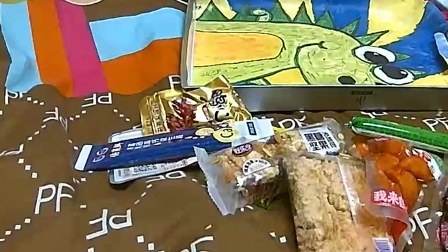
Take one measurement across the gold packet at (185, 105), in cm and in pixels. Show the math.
Real size ≈ 9.7 cm
Opposite edges: (141, 112), (239, 97)
Size in the image = √((239 − 141)² + (112 − 97)²) = 99 px
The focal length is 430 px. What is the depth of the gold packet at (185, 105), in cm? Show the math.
Distance from the camera = focal length × real size ÷ size in the image = 430 × 9.7 ÷ 99 = 42.1 cm
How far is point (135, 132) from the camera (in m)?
0.419
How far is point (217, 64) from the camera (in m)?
0.499
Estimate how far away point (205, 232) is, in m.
0.275
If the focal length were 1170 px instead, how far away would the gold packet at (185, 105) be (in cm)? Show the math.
Distance from the camera = focal length × real size ÷ size in the image = 1170 × 9.7 ÷ 99 = 114.6 cm
